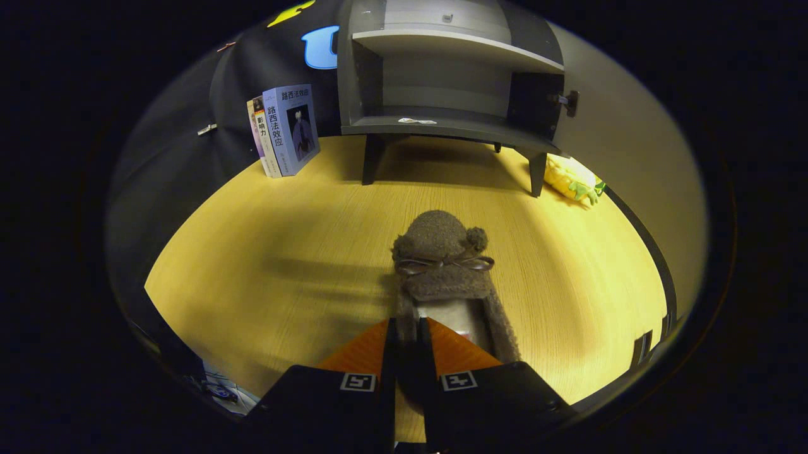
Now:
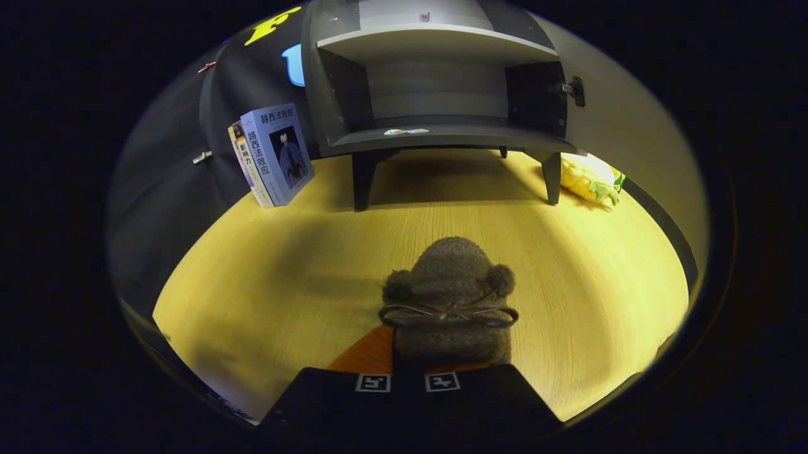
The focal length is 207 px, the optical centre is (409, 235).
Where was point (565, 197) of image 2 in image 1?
[547, 192]
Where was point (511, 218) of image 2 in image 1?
[497, 203]
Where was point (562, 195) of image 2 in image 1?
[544, 190]
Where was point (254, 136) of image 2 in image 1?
[273, 111]
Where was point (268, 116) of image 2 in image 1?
[288, 94]
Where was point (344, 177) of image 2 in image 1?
[351, 154]
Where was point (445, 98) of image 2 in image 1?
[452, 93]
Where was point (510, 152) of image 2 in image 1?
[503, 148]
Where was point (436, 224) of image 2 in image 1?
[433, 201]
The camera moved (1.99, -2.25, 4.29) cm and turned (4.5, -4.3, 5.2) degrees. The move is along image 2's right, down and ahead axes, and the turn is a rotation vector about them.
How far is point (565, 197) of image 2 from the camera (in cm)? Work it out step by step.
Same point in image 1: (547, 192)
Lens distortion: too large to triangulate
Estimated depth ≈ 28.5 cm
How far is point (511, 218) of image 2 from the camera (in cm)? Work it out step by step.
Same point in image 1: (497, 203)
Lens distortion: too large to triangulate
Estimated depth ≈ 25.8 cm
